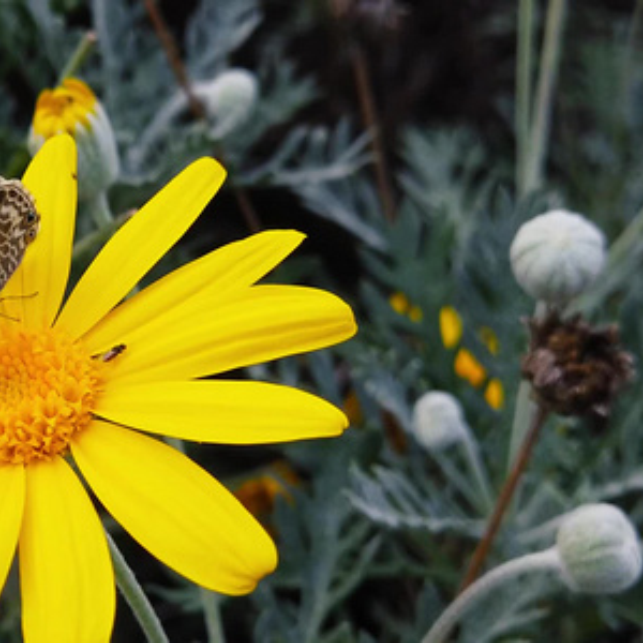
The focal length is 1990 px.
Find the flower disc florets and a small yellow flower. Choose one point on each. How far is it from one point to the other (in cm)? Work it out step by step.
Flower disc florets: at (18, 397), depth ≈ 18.1 cm
Small yellow flower: at (82, 127), depth ≈ 19.4 cm
Difference in the image plane ≈ 2.7 cm
Depth difference = 19.4 − 18.1 = 1.3 cm
Straight-line distance = √(difference in the image plane² + depth difference²) = √(2.7² + 1.3²) = 3.0 cm
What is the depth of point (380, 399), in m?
0.218
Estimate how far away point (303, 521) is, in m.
0.217
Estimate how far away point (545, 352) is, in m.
0.185
